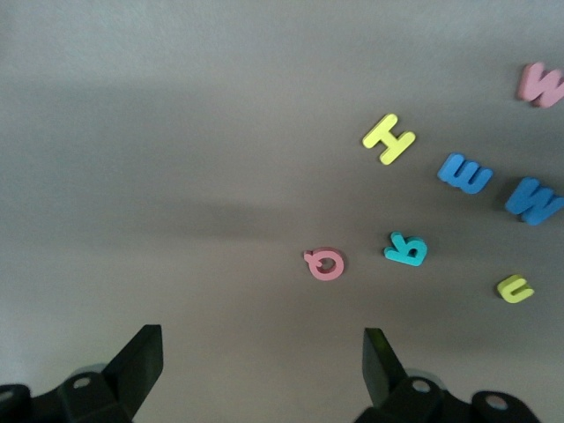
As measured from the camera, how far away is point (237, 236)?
321mm

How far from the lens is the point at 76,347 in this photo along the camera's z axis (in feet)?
1.295

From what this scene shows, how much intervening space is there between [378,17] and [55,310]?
425 mm

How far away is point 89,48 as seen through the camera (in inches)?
10.36

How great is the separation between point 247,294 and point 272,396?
0.147 meters

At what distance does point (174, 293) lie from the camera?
35.3 centimetres

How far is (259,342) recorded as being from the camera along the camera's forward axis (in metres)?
0.371

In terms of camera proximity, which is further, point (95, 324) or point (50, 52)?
point (95, 324)

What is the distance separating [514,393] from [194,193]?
40.4 centimetres

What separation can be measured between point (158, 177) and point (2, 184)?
0.152m

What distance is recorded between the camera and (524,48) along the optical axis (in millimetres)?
244

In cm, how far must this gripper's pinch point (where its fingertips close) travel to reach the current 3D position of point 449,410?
8.8

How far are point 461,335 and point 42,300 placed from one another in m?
0.448

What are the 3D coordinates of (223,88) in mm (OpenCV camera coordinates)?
(-48, -100, 268)

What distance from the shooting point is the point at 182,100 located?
0.274 metres

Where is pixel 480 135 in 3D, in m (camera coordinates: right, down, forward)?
(0.156, -0.064, 0.269)

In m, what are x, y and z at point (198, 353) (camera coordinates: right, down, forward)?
(-0.097, 0.157, 0.384)

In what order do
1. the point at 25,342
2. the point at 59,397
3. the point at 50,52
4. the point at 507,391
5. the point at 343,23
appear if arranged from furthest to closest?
1. the point at 25,342
2. the point at 507,391
3. the point at 50,52
4. the point at 343,23
5. the point at 59,397

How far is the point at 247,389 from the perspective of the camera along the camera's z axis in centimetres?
40.1

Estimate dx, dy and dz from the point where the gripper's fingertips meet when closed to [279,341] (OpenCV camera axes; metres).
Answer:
(0.005, 0.074, 0.204)

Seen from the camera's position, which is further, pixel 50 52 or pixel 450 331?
pixel 450 331

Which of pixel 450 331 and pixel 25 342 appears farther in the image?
pixel 25 342

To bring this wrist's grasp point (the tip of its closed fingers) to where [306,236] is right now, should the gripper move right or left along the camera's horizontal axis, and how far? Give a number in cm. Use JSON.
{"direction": "right", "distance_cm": 3.0}

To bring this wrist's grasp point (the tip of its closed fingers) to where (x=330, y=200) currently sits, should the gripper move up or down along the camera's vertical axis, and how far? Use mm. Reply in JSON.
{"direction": "up", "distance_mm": 75}

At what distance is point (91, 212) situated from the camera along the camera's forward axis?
32.2 centimetres

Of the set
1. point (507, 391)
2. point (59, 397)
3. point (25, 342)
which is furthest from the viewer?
point (25, 342)

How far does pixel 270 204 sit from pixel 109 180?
0.146m
